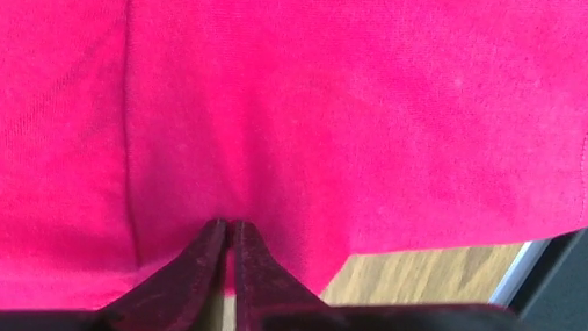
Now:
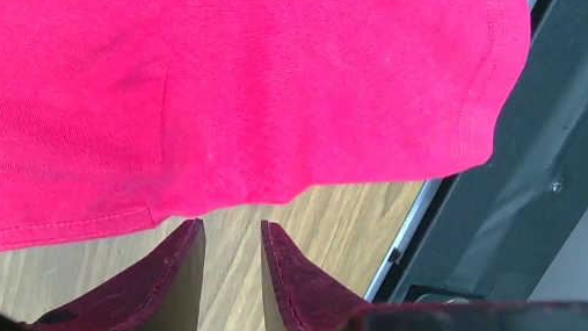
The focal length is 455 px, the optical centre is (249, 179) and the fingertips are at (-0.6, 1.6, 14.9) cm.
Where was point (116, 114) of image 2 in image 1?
[67, 196]
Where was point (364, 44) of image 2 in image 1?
[417, 64]
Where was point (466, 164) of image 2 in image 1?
out of view
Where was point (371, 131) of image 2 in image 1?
[435, 186]
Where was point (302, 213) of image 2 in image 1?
[342, 290]
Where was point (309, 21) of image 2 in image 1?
[322, 43]
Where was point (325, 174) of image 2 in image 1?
[369, 242]
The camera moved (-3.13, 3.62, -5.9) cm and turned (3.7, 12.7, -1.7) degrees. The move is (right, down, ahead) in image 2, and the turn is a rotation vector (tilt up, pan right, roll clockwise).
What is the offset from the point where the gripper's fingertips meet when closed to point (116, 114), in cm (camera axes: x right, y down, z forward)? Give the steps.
Same point in image 1: (67, 196)
Lens distortion: small
With the camera's turn undone = (67, 196) rotated by (-3.7, -12.7, 1.7) degrees = (-66, 222)
Shift in x = -66 - 116 = -182 px
Pixels from centre = -66 - 249 = -315 px
Depth = (focal length * move right - pixels from centre * move ahead) / shift = (455 * (-3.13) - (-315) * (-5.9)) / (-182) = (-1424.15 - 1858.5) / (-182) = -3282.65 / (-182) = 18.0 cm
Right of the camera = (x - centre x) * depth / focal length = (116 - 249) * 18.0 / 455 = -5.3 cm
Down from the camera = (y - centre y) * depth / focal length = (114 - 179) * 18.0 / 455 = -2.6 cm
From the fingertips = (right, down, depth) - fingertips = (-5.3, -2.6, 18.0) - (-0.6, 1.6, 14.9) = (-4.7, -4.2, 3.1) cm
Between the fingers? no
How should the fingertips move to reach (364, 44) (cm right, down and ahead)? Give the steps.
Same point in image 1: (417, 64)
Lens distortion: small
With the camera's turn undone = (417, 64) rotated by (-3.7, -12.7, 1.7) degrees = (311, 103)
Shift in y = 103 - 44 = 59 px
Pixels from centre = 103 - 179 = -76 px
Depth = (focal length * move down - pixels from centre * move ahead) / shift = (455 * 3.62 - (-76) * (-5.9)) / 59 = (1647.1 - 448.4) / 59 = 1198.7 / 59 = 20.3 cm
Right of the camera = (x - centre x) * depth / focal length = (364 - 249) * 20.3 / 455 = 5.1 cm
Down from the camera = (y - centre y) * depth / focal length = (44 - 179) * 20.3 / 455 = -6.0 cm
From the fingertips = (right, down, depth) - fingertips = (5.1, -6.0, 20.3) - (-0.6, 1.6, 14.9) = (5.7, -7.6, 5.4) cm
Between the fingers? no
